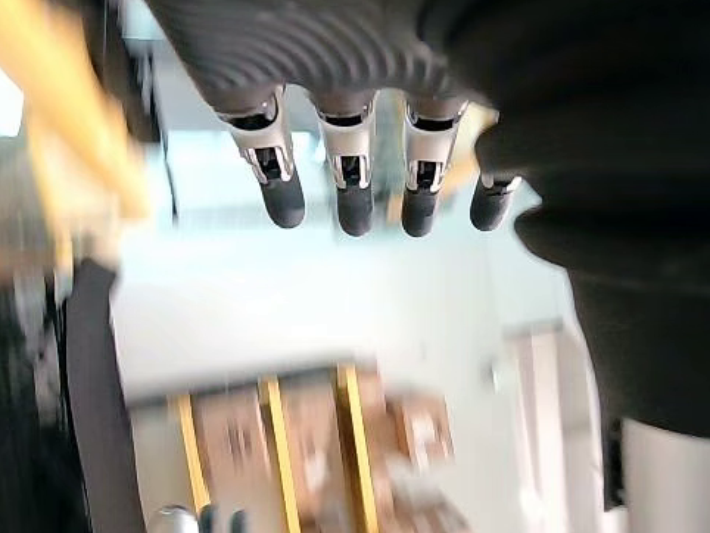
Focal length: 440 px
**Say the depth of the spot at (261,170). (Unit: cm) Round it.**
That's 14 centimetres.

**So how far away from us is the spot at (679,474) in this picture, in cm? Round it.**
Close to 6 centimetres.

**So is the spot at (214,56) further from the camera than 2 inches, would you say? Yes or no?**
Yes

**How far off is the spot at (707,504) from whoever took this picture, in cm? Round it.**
It's about 5 centimetres away.

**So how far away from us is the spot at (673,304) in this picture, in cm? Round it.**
Maybe 5 centimetres.

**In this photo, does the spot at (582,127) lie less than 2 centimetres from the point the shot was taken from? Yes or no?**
No

